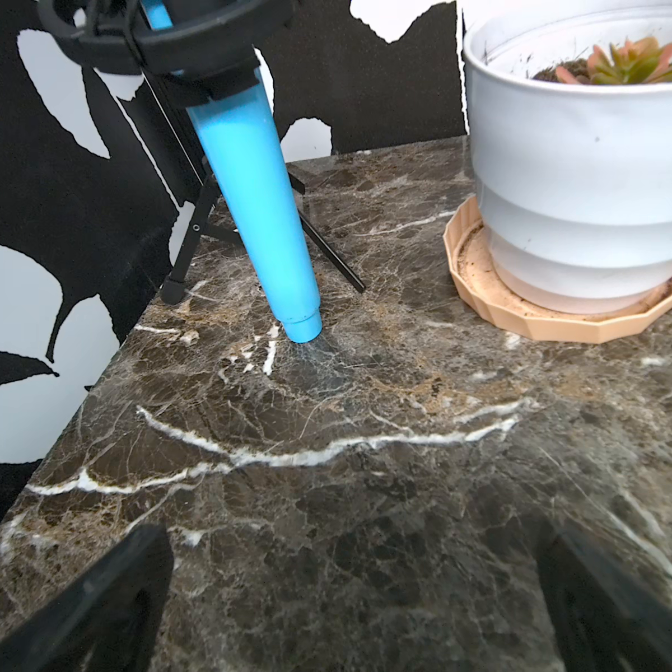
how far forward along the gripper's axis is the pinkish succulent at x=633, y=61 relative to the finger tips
129 mm
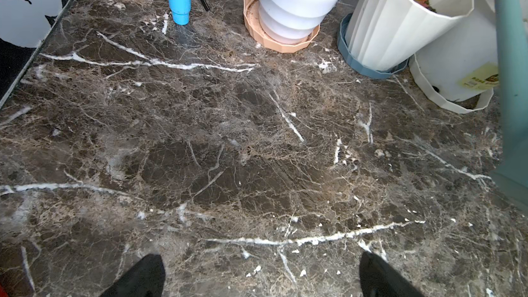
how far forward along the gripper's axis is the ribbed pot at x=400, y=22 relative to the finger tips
255 mm
